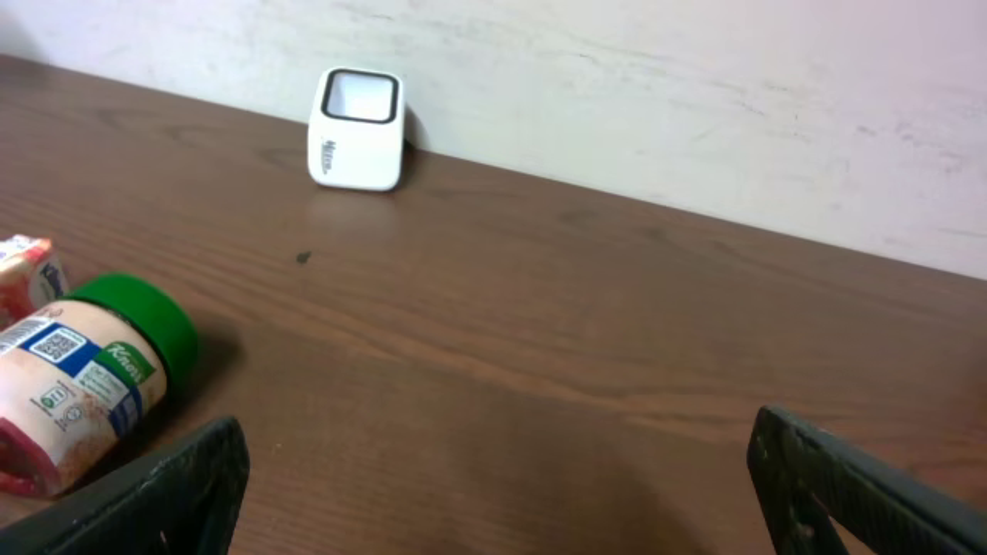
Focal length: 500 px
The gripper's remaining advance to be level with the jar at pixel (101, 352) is 0.107m.
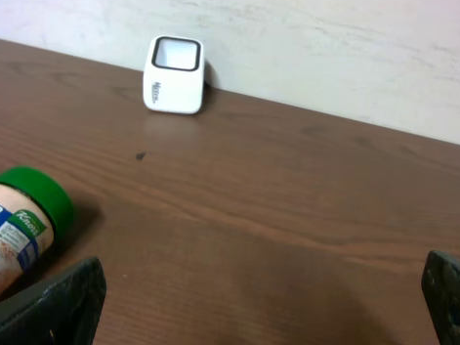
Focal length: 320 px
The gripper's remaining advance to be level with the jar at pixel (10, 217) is 0.104m.
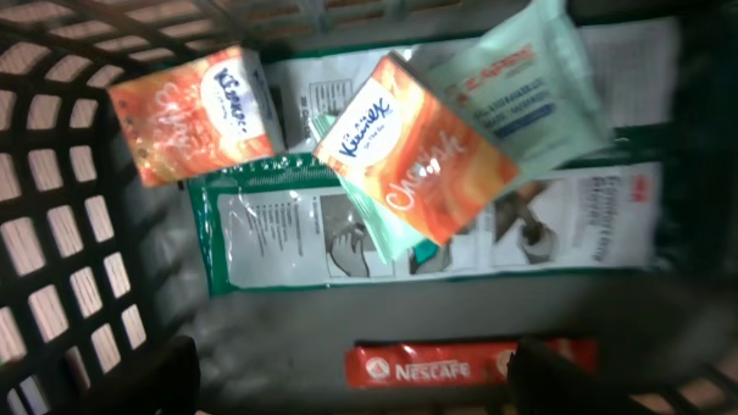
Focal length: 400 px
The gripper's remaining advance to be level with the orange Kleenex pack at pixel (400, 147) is 0.091m.
